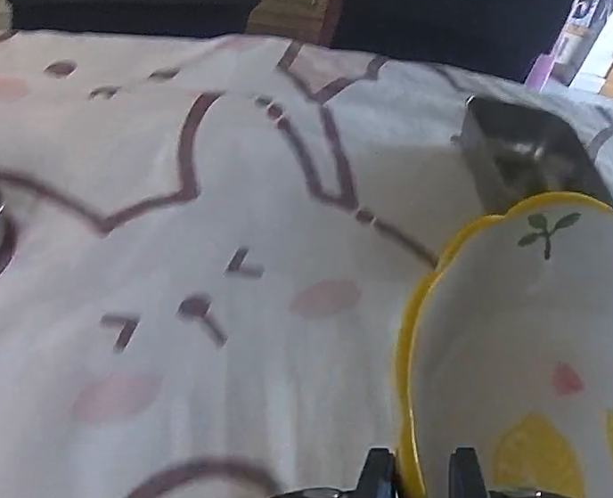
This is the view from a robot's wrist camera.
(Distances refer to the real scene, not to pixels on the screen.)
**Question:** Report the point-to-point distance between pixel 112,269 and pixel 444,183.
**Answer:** 27.1 cm

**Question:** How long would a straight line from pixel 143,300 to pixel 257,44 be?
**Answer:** 31.7 cm

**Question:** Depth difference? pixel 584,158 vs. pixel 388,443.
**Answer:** 18.0 cm

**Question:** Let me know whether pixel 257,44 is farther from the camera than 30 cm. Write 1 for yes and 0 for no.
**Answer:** 1

